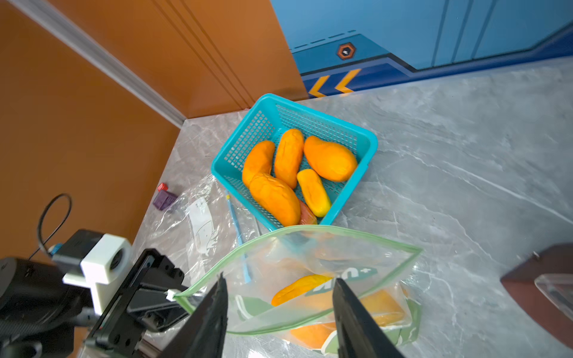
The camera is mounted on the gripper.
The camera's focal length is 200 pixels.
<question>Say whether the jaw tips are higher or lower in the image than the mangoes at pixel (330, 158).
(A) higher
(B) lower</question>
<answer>(B) lower</answer>
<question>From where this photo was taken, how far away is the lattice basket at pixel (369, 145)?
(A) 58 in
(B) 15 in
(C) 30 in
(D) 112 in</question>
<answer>(B) 15 in</answer>
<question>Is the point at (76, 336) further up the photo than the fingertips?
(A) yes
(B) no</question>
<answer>(B) no</answer>
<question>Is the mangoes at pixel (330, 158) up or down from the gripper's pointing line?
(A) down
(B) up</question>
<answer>(A) down</answer>
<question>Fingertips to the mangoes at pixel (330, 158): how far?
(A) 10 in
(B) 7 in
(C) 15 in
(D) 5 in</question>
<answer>(C) 15 in</answer>
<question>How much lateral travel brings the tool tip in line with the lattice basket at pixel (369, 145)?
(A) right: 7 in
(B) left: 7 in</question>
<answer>(A) right: 7 in</answer>
